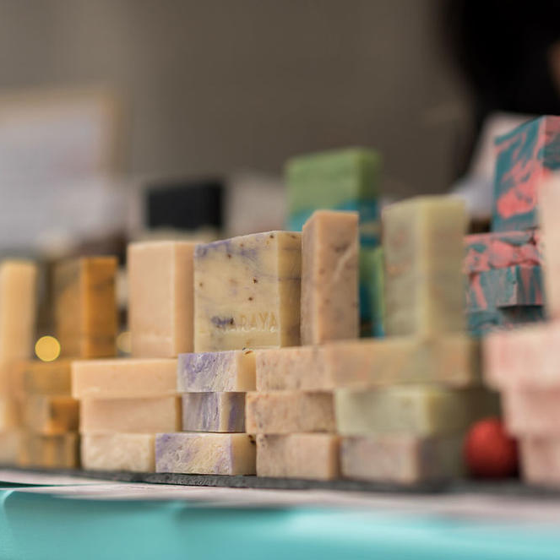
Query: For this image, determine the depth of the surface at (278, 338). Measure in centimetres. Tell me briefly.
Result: The surface at (278, 338) sits 98.5 centimetres from the camera.
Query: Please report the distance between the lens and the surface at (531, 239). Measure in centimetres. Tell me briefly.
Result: The surface at (531, 239) is at a depth of 97.3 centimetres.
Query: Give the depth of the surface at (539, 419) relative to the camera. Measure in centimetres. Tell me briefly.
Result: In this image, the depth of the surface at (539, 419) is roughly 83.0 centimetres.
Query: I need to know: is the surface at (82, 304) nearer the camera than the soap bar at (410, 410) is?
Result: nope
